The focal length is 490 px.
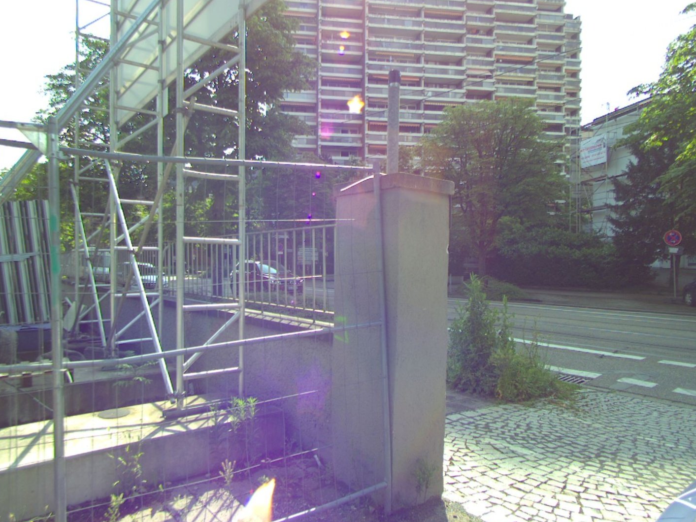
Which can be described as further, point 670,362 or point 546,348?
point 546,348

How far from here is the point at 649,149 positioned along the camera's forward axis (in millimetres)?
23885

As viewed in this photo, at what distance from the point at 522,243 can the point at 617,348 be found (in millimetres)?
21518

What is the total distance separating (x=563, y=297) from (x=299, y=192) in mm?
24097

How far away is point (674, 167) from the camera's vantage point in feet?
67.6

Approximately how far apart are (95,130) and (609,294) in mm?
24373

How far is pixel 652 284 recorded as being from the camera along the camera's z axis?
26.2 m

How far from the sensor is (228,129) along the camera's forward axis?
3778 mm

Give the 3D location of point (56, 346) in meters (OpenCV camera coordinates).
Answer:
(-3.90, 1.10, 6.18)

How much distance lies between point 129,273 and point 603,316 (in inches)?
520

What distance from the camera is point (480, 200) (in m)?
26.1

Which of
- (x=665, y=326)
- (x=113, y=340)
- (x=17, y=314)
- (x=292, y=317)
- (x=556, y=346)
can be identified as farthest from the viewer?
(x=665, y=326)

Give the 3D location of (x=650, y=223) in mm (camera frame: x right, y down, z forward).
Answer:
(13610, -1622, 23782)

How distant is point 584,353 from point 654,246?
18.3 meters

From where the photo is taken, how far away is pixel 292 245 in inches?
154

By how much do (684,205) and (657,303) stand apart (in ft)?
17.3

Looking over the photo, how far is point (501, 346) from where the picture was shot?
10.0 meters

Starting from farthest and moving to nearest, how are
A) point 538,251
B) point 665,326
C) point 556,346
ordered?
point 538,251
point 665,326
point 556,346

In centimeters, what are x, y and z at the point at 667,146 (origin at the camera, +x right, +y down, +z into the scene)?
(1440, -504, 2390)

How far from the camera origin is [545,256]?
28.8 m

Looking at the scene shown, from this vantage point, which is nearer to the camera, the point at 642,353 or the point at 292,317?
the point at 292,317

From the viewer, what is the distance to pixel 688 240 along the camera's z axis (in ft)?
76.1
